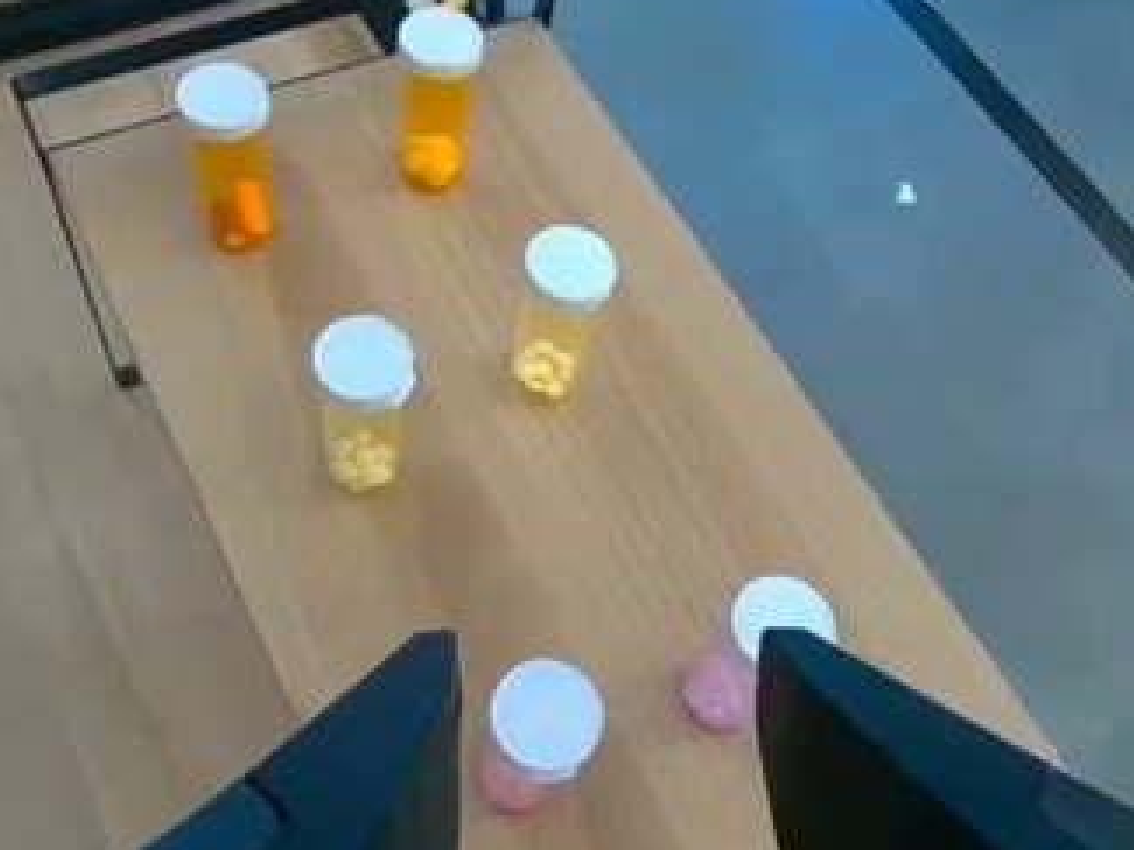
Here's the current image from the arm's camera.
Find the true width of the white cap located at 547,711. about 2.6 cm
